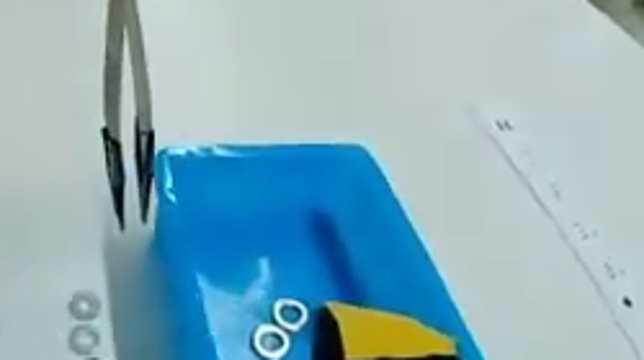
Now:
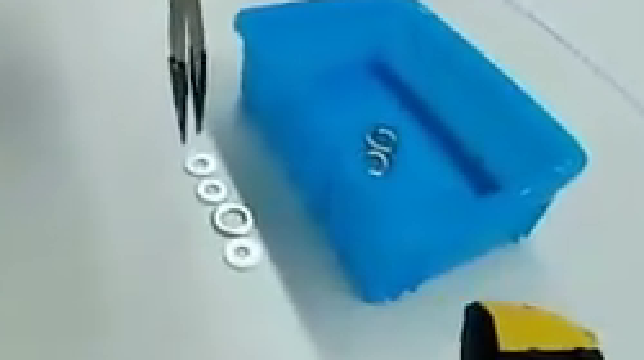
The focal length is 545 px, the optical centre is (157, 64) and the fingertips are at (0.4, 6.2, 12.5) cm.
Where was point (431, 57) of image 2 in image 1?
[372, 230]
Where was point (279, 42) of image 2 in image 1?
[203, 184]
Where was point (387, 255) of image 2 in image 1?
out of view
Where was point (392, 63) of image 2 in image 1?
[333, 218]
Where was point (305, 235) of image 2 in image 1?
out of view
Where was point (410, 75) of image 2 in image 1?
[349, 241]
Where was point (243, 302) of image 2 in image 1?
out of view
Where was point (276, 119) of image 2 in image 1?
[179, 269]
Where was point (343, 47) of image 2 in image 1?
[278, 197]
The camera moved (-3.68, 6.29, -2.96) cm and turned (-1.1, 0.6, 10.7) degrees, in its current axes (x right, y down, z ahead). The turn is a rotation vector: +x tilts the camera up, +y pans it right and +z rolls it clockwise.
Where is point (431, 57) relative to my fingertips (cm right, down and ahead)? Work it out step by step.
In image 1: (372, 230)
Lens distortion: too large to triangulate
Depth by eye ≈ 29.2 cm
Right of the camera ≈ 16.1 cm
Down from the camera ≈ -0.4 cm
From the fingertips = (right, down, depth) - fingertips = (16.1, -0.4, 29.2) - (0.4, 6.2, 12.5) = (15.7, -6.6, 16.7) cm
Would closing now pinch that exact spot? no
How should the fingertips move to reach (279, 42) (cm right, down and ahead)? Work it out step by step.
In image 1: (203, 184)
Lens distortion: small
With the camera's turn undone = (203, 184) rotated by (1.1, -0.6, -10.7) degrees = (218, 163)
Parallax in y = 163 - 42 = 121 px
Pixels from centre = 163 - 64 = 99 px
Depth = (focal length * move down - pixels from centre * move ahead) / parallax = (545 * 6.29 - 99 * (-2.96)) / 121 = (3428.05 - (-293.04)) / 121 = 3721.09 / 121 = 30.8 cm
Right of the camera = (x - centre x) * depth / focal length = (279 - 157) * 30.8 / 545 = 6.9 cm
Down from the camera = (y - centre y) * depth / focal length = (42 - 64) * 30.8 / 545 = -1.2 cm
From the fingertips = (right, down, depth) - fingertips = (6.9, -1.2, 30.8) - (0.4, 6.2, 12.5) = (6.5, -7.4, 18.3) cm
Would closing now pinch that exact spot? no
